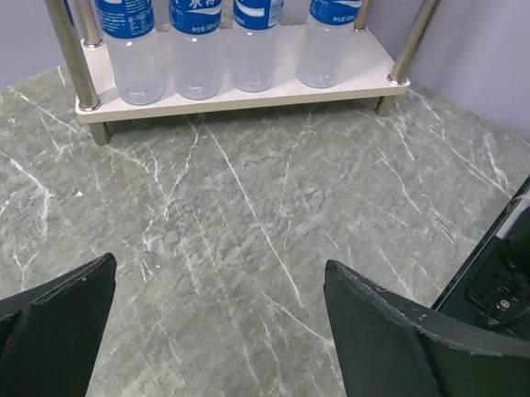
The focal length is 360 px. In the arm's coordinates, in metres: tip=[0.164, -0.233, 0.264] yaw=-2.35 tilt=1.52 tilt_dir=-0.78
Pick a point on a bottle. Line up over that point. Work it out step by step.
Bottle: pixel (127, 20)
Spot straight below the gripper: (210, 393)
Gap right in the picture ≈ -0.115 m
Gap up in the picture ≈ 0.347 m
Picture right, in the arm's axes = (cos(yaw), sin(yaw)) = (cos(-2.35), sin(-2.35)) = (-0.703, -0.711)
Picture up, in the arm's axes = (-sin(yaw), cos(yaw)) = (0.711, -0.703)
Move = gap right · picture right + gap up · picture up = -0.115 · (-0.703, -0.711) + 0.347 · (0.711, -0.703) = (0.328, -0.162) m
Target = tip + move = (0.164, -0.233) + (0.328, -0.162) = (0.492, -0.395) m
Distance to move = √(0.328² + (-0.162)²) = 0.366 m
Lined up before moving (within 0.02 m)? 0.366 ≥ 0.02, so no
